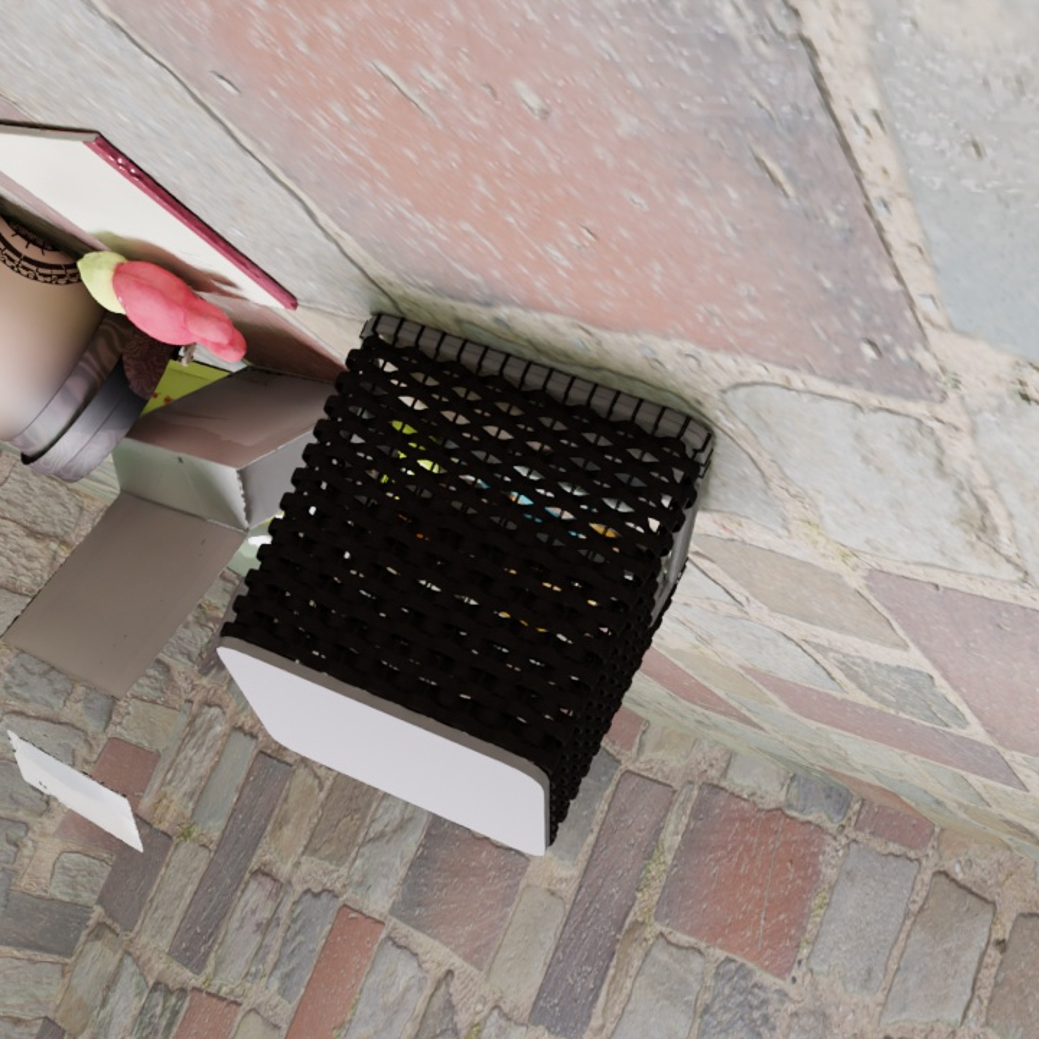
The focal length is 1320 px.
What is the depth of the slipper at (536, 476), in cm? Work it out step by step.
Opposite edges: (419, 461), (670, 500)
Physical span across the view ≈ 21.3 cm
Apparent span = √((670 - 419)² + (500 - 461)²) = 254 px
Distance = focal length × physical span / apparent span = 1320 × 21.3 / 254 = 110.7 cm
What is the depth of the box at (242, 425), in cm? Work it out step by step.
Opposite edges: (133, 426), (298, 461)
Physical span across the view ≈ 16.6 cm
Apparent span = √((298 - 133)² + (461 - 426)²) = 169 px
Distance = focal length × physical span / apparent span = 1320 × 16.6 / 169 = 129.7 cm
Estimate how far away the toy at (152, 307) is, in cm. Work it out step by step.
Opposite edges: (84, 256), (244, 358)
Physical span across the view ≈ 13.6 cm
Apparent span = √((244 - 84)² + (358 - 256)²) = 190 px
Distance = focal length × physical span / apparent span = 1320 × 13.6 / 190 = 94.5 cm
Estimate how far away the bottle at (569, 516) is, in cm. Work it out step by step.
Opposite edges: (509, 492), (615, 539)
Physical span across the view ≈ 10.4 cm
Apparent span = √((615 - 509)² + (539 - 492)²) = 116 px
Distance = focal length × physical span / apparent span = 1320 × 10.4 / 116 = 118.3 cm
